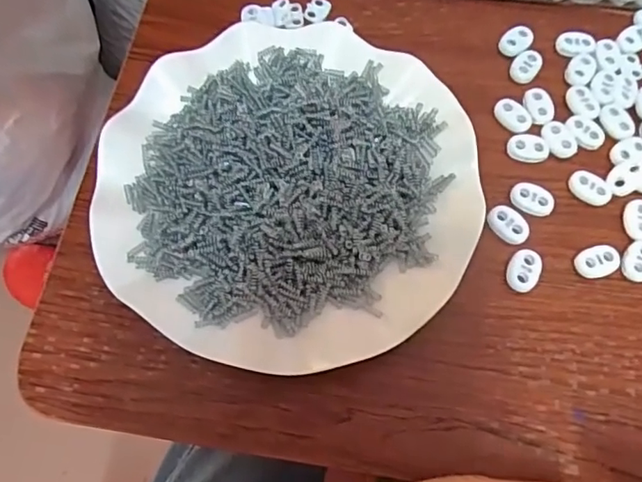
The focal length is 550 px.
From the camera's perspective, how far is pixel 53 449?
102.2cm

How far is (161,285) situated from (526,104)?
0.729 ft

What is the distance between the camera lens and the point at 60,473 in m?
1.04

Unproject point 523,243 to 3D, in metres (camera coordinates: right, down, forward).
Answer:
(0.104, 0.001, 0.285)

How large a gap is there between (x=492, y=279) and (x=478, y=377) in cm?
4.9

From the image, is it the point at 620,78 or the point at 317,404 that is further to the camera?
the point at 620,78

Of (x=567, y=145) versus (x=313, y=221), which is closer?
(x=313, y=221)

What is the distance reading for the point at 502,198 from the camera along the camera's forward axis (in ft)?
0.98

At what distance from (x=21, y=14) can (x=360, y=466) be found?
1.576ft

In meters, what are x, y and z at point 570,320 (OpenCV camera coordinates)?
(0.124, 0.040, 0.275)

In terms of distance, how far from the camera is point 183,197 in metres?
0.27

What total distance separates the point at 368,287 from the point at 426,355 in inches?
1.70

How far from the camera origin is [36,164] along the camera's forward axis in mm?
614

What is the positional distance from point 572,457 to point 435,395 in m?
0.07

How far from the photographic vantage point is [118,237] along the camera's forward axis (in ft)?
0.85

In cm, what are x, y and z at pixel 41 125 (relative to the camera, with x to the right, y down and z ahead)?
(-30.4, -12.6, 60.2)

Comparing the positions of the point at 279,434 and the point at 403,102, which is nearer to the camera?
the point at 279,434

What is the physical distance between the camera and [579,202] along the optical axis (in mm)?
297

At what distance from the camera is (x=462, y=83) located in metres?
0.32

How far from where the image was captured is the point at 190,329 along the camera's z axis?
0.25m
